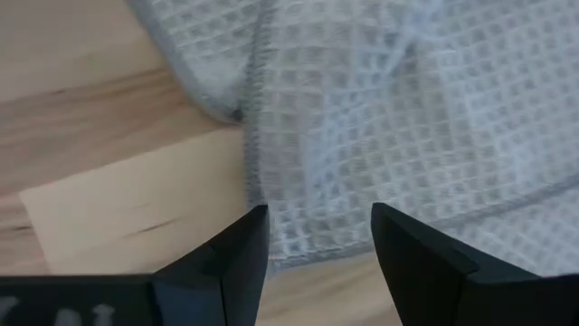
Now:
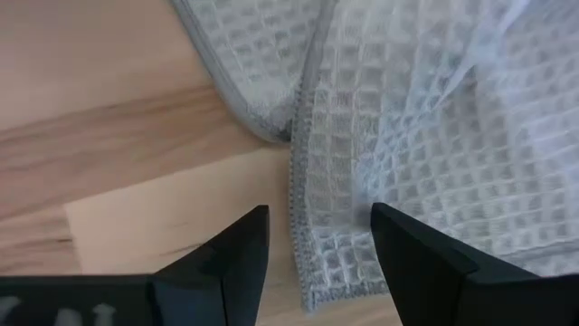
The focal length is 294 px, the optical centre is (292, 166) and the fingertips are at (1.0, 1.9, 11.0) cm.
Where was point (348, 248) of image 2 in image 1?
[305, 220]
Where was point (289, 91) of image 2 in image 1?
[239, 71]
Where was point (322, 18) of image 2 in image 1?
[267, 0]
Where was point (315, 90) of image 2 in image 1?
[263, 69]
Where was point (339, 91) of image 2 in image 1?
[285, 70]
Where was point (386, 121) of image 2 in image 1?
[330, 99]
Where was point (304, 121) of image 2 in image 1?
[254, 100]
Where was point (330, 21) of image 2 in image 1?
[274, 2]
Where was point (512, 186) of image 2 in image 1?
[452, 157]
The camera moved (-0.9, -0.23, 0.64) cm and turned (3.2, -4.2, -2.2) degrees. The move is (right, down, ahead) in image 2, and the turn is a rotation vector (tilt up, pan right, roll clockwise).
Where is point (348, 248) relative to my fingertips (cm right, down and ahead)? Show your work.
Same point in image 1: (305, 220)
Lens distortion: small
Corrected for the turn = (305, 220) rotated by (-3.2, 4.2, 2.2) degrees = (325, 238)
Shift in x = 325 - 348 = -23 px
Pixels from centre = 325 - 292 = 33 px
Depth = (focal length * move right - pixels from centre * move ahead) / shift = (294 * (-0.9) - 33 * 0.64) / (-23) = (-264.6 - 21.12) / (-23) = -285.72 / (-23) = 12.4 cm
Right of the camera = (x - centre x) * depth / focal length = (348 - 292) * 12.4 / 294 = 2.4 cm
Down from the camera = (y - centre y) * depth / focal length = (248 - 166) * 12.4 / 294 = 3.5 cm
Offset = (right, down, depth) - fingertips = (2.4, 3.5, 12.4) - (1.0, 1.9, 11.0) = (1.4, 1.6, 1.4) cm
Between the fingers? no
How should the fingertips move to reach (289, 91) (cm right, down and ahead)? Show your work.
Same point in image 1: (239, 71)
Lens distortion: small
Corrected for the turn = (239, 71) rotated by (-3.2, 4.2, 2.2) degrees = (265, 88)
Shift in x = 265 - 289 = -24 px
Pixels from centre = 265 - 292 = -27 px
Depth = (focal length * move right - pixels from centre * move ahead) / shift = (294 * (-0.9) - (-27) * 0.64) / (-24) = (-264.6 - (-17.28)) / (-24) = -247.32 / (-24) = 10.3 cm
Right of the camera = (x - centre x) * depth / focal length = (289 - 292) * 10.3 / 294 = -0.1 cm
Down from the camera = (y - centre y) * depth / focal length = (91 - 166) * 10.3 / 294 = -2.6 cm
Offset = (right, down, depth) - fingertips = (-0.1, -2.6, 10.3) - (1.0, 1.9, 11.0) = (-1.1, -4.5, -0.7) cm
Between the fingers? no
